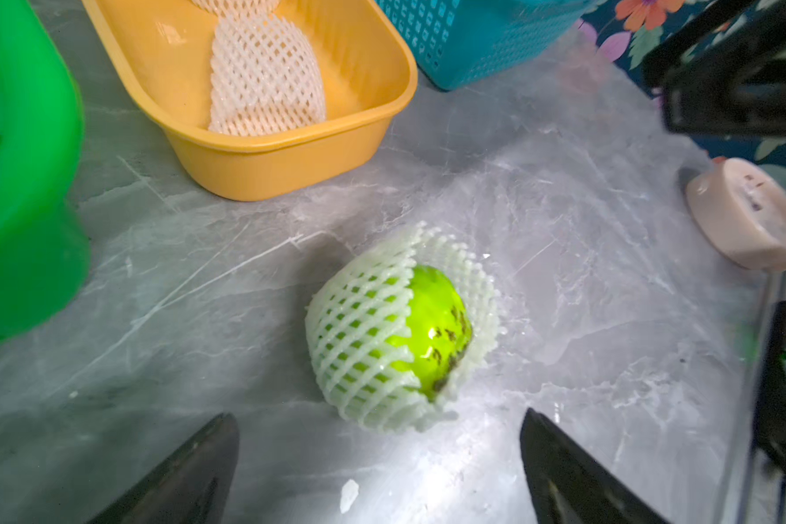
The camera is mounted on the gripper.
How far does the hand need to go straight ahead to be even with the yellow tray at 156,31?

8.2in

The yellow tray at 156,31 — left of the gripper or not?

yes

